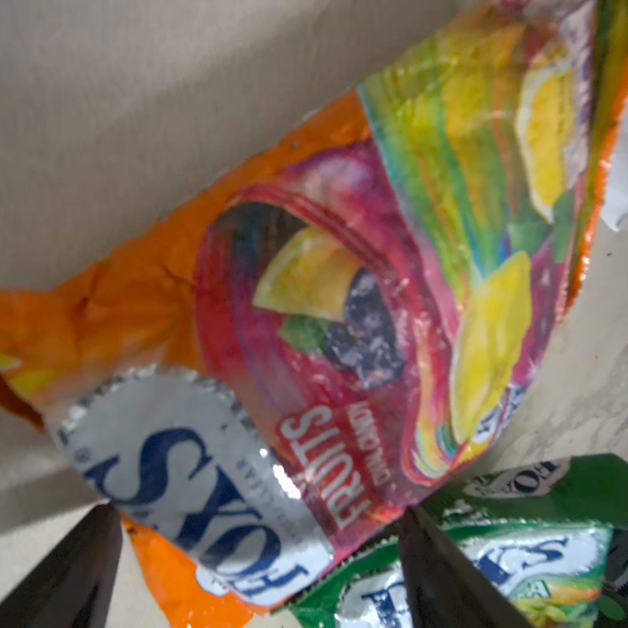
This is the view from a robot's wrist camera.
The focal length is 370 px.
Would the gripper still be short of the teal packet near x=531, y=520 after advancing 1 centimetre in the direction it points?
yes

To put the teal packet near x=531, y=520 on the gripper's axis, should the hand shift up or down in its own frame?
down

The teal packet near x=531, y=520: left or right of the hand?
right

